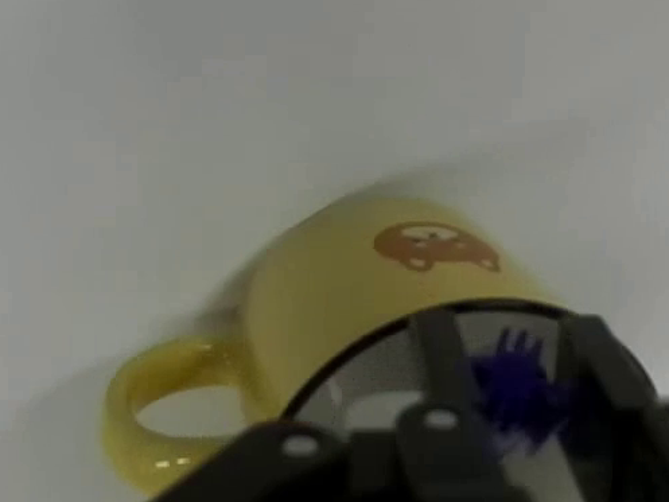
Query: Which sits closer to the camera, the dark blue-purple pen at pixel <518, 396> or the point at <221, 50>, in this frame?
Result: The dark blue-purple pen at pixel <518, 396>
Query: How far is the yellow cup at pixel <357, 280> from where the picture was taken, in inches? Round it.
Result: 9 inches
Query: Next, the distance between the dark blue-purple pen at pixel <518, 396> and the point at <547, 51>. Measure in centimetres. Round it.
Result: 14 centimetres
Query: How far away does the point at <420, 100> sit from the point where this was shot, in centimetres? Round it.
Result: 27 centimetres
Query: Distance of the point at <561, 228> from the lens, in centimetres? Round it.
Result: 30 centimetres
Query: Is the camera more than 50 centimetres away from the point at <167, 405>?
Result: No
